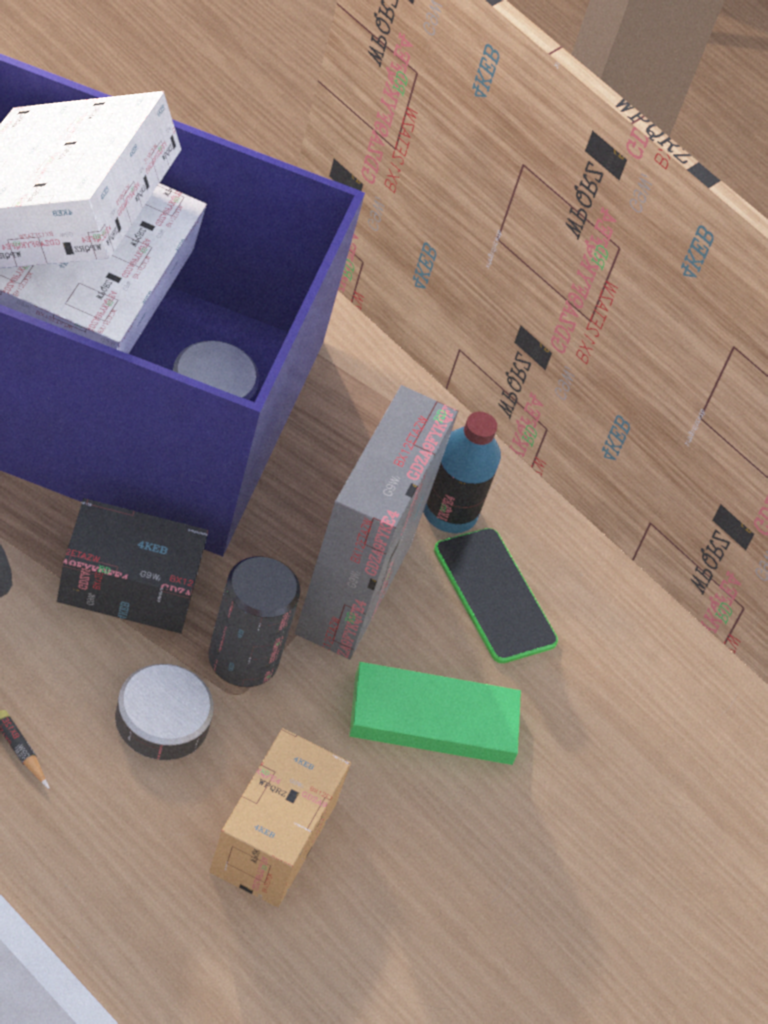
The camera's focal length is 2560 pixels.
### Is the can at x=164, y=712 out past 1.1m from the camera? Reply YES or NO.
YES

### Between the box at x=131, y=565 and the surface at x=559, y=186, what's the distance? [meters]
0.73m

### Let me know how far beyond the surface at x=179, y=563 the surface at x=189, y=120 sits along the viewing direction. [meters]
1.67m

### Between the surface at x=559, y=186 and the box at x=131, y=565, which is further from where the shot was taken?
The surface at x=559, y=186

